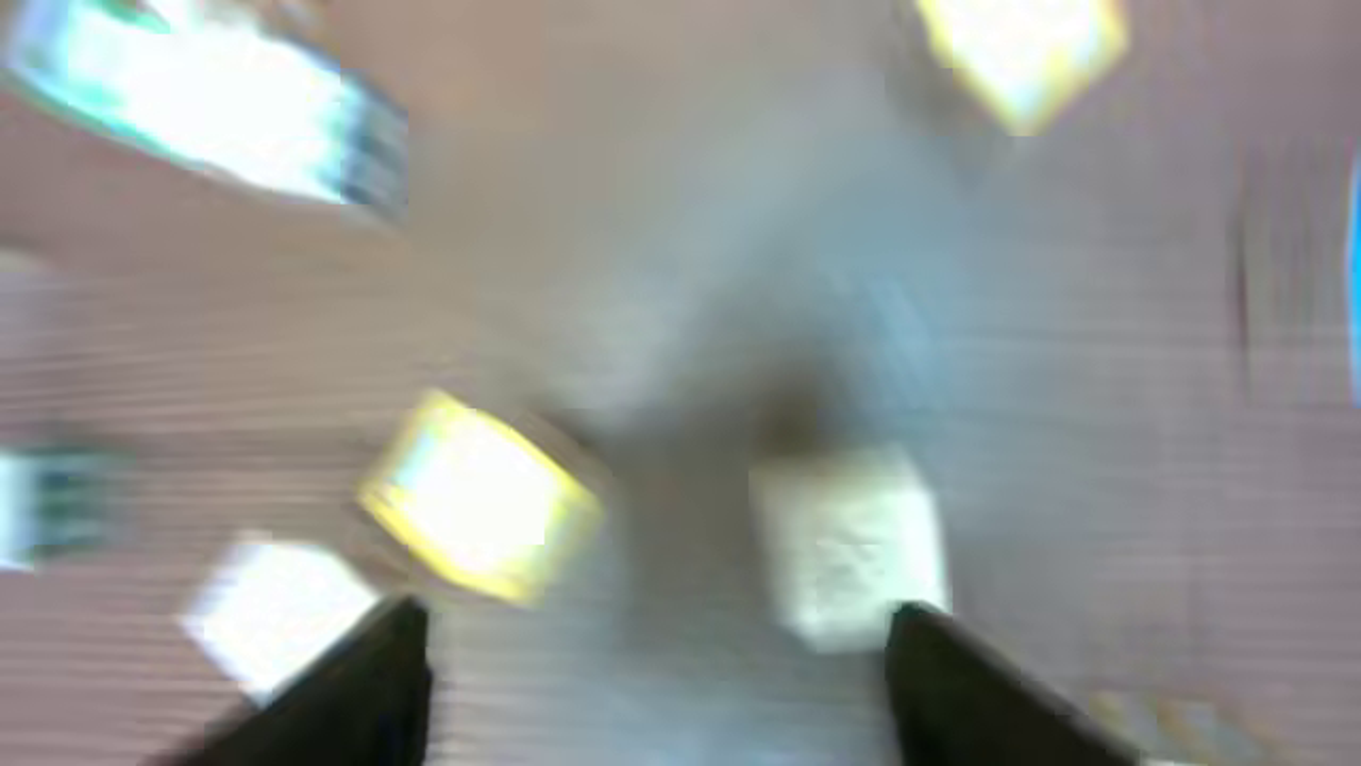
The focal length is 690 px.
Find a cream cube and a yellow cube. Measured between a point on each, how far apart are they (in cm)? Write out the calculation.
Cream cube: at (847, 541), depth ≈ 13.4 cm
Yellow cube: at (479, 494), depth ≈ 14.5 cm
Difference across the image ≈ 7.5 cm
Depth difference = 14.5 − 13.4 = 1.1 cm
Distance = √(difference across the image² + depth difference²) = √(7.5² + 1.1²) = 7.6 cm
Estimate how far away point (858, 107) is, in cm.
16.6
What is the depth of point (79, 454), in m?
0.187
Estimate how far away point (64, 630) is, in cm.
19.9
